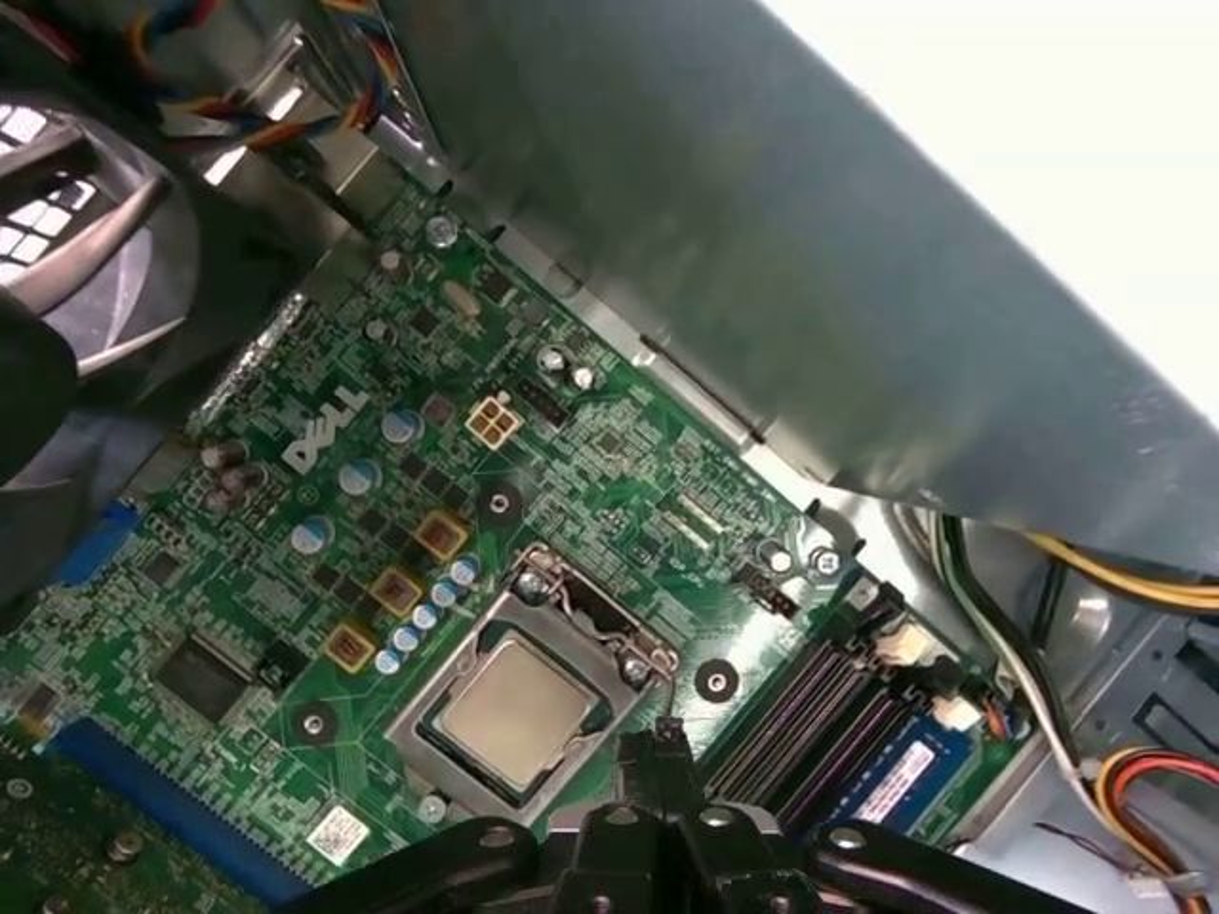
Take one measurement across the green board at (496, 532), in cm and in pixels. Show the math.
Real span ≈ 15.8 cm
Edge pixels: (244, 831), (634, 370)
Span in pixels = √((634 - 244)² + (831 - 370)²) = 604 px
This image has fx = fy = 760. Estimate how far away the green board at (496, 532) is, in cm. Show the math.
Distance from the camera = focal length × real span / span in pixels = 760 × 15.8 / 604 = 19.9 cm
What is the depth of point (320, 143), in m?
0.158
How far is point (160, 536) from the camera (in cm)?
19.0
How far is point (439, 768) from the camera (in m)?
0.195
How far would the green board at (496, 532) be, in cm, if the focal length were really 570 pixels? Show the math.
Distance from the camera = focal length × real span / span in pixels = 570 × 15.8 / 604 = 14.9 cm
